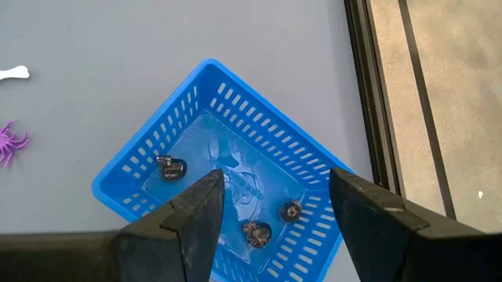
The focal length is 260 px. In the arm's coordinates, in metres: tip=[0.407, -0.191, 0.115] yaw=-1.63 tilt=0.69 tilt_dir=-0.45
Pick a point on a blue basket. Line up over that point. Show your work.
Blue basket: at (216, 126)
Where the gripper would land: (221, 198)
Gap right in the image ~ -0.008 m
Gap up in the image ~ 0.062 m
Image right, in the arm's axes = (cos(yaw), sin(yaw)) = (cos(-1.63), sin(-1.63)) = (-0.059, -0.998)
Image up, in the arm's axes = (-sin(yaw), cos(yaw)) = (0.998, -0.059)
Move = gap right * image right + gap up * image up = -0.008 * (-0.059, -0.998) + 0.062 * (0.998, -0.059) = (0.062, 0.004) m
Goal = tip + move = (0.407, -0.191) + (0.062, 0.004) = (0.469, -0.187) m
Length of the move = sqrt(0.062**2 + 0.004**2) = 0.062 m
Lined up before the move (within 0.02 m)? 0.062 >= 0.02, so no
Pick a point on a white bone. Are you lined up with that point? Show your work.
White bone: at (18, 73)
Where the gripper would land: (221, 198)
Gap right in the image ~ -0.155 m
Gap up in the image ~ 0.085 m
Image right, in the arm's axes = (cos(yaw), sin(yaw)) = (cos(-1.63), sin(-1.63)) = (-0.059, -0.998)
Image up, in the arm's axes = (-sin(yaw), cos(yaw)) = (0.998, -0.059)
Move = gap right * image right + gap up * image up = -0.155 * (-0.059, -0.998) + 0.085 * (0.998, -0.059) = (0.094, 0.150) m
Goal = tip + move = (0.407, -0.191) + (0.094, 0.150) = (0.501, -0.041) m
Length of the move = sqrt(0.094**2 + 0.150**2) = 0.177 m
Lined up (within 0.02 m)? 0.177 >= 0.02, so no
